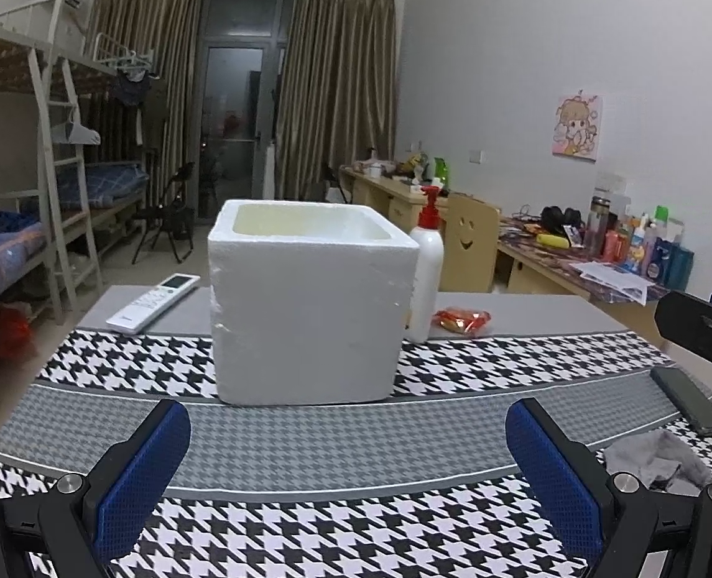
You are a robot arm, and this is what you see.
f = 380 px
Would you say pixel (376, 380) or pixel (351, 201) is farther from the camera?
Answer: pixel (351, 201)
closer to camera: pixel (512, 22) or pixel (152, 69)?
Answer: pixel (512, 22)
Which is farther from the spot the photo was taken from, pixel (499, 200) or pixel (267, 458)?
Answer: pixel (499, 200)
Roughly how far is pixel (499, 200) from pixel (152, 69) in the actual scene, in cm? No need to be exact.
Answer: around 336 centimetres
what depth is pixel (643, 311) at
[cm] No need to be exact.
Answer: around 89 centimetres
What distance separates pixel (376, 380) from pixel (267, 458), in cm? No need to be exact.
Answer: around 13 centimetres
